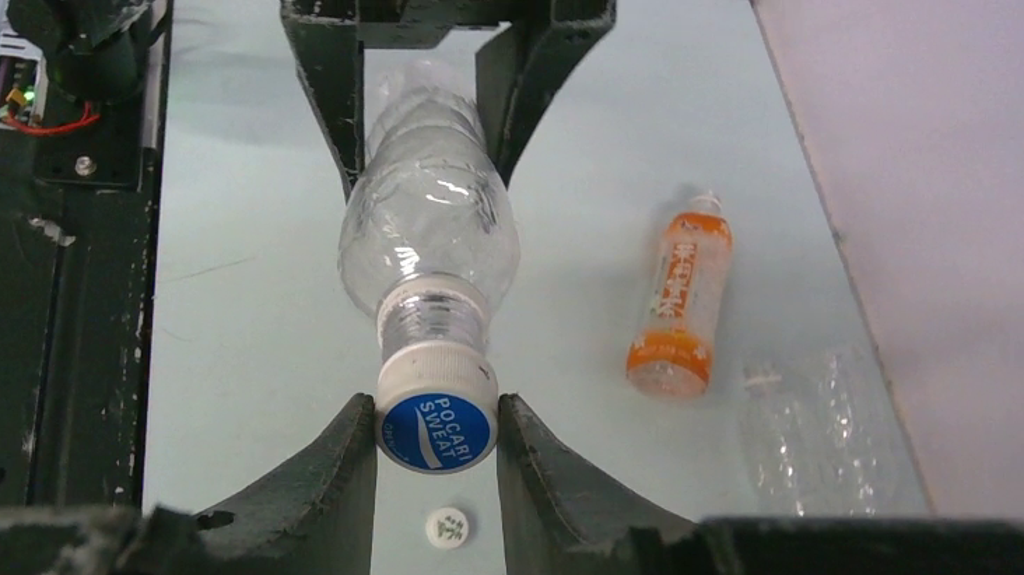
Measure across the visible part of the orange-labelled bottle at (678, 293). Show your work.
True span: about 5.6 cm
Edge pixels: (653, 289), (719, 301)
Span in pixels = sqrt((719 - 653)^2 + (301 - 289)^2) = 67 px
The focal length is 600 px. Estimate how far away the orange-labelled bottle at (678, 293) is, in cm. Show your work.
Depth = focal length * true span / span in pixels = 600 * 5.6 / 67 = 50.1 cm
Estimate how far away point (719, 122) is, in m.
0.69
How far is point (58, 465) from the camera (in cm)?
39.0
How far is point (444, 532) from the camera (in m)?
0.44
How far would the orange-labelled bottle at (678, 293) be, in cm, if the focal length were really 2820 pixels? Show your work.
Depth = focal length * true span / span in pixels = 2820 * 5.6 / 67 = 235.7 cm
